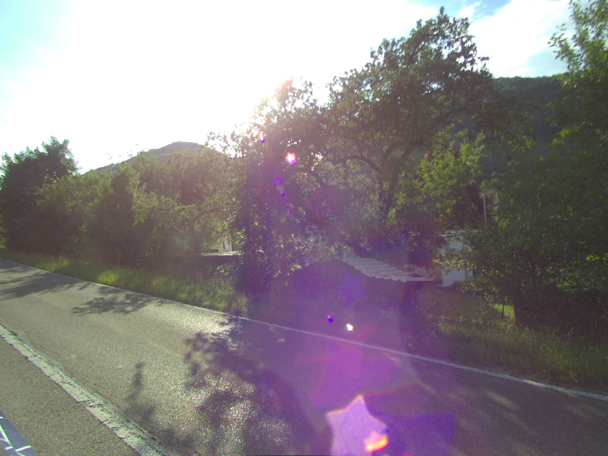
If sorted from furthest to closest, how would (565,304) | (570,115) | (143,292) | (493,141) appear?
(143,292)
(493,141)
(565,304)
(570,115)

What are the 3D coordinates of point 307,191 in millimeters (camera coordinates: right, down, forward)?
(92, -904, 9742)

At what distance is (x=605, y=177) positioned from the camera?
4819 millimetres

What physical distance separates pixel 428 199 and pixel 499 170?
5.50 m

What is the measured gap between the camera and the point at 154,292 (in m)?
9.08

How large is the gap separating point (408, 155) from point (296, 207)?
4788 mm

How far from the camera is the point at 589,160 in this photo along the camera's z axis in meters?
4.88

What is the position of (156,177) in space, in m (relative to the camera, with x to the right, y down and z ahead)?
(-9.46, -3.15, 24.09)

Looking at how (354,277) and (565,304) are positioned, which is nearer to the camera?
(565,304)

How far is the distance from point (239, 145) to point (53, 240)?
1739cm

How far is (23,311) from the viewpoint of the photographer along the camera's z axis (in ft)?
23.4

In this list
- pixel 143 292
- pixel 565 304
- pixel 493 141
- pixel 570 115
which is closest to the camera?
pixel 570 115

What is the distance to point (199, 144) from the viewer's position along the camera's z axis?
1143 cm

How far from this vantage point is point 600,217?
5745 millimetres

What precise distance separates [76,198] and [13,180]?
578cm

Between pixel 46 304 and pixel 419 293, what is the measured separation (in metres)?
7.90

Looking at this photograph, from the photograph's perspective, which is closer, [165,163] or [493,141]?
[493,141]

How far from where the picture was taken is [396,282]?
8.13 metres

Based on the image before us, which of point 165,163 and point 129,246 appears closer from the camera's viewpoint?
point 129,246

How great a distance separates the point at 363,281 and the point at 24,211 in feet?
94.5

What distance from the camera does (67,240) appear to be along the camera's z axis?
22612mm

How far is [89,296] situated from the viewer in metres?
8.73

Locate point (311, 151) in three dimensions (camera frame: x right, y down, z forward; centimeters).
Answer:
(21, -220, 1121)
